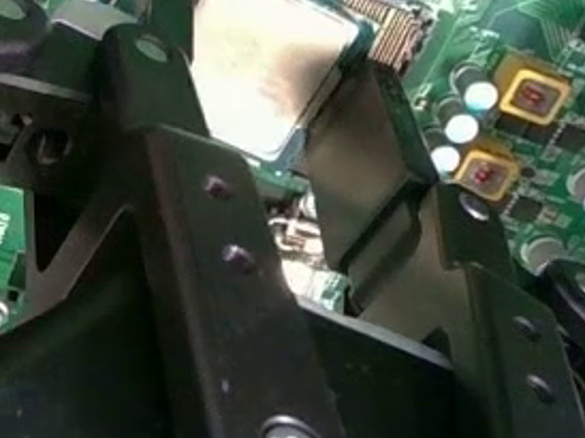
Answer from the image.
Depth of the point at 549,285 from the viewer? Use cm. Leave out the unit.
12.7
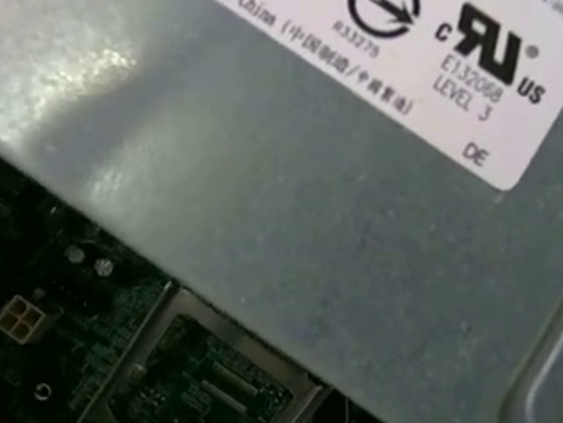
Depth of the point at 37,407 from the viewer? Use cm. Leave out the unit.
18.6
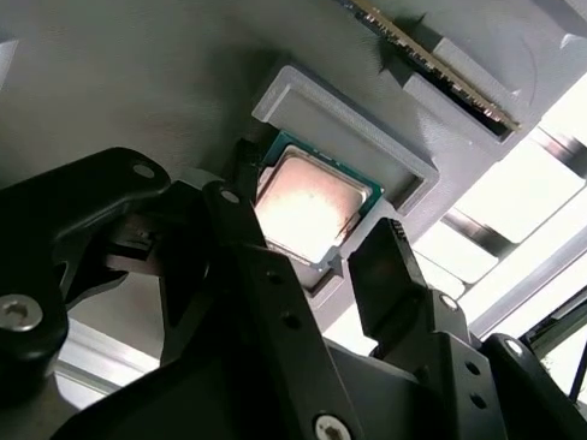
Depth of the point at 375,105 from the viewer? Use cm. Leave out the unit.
14.5
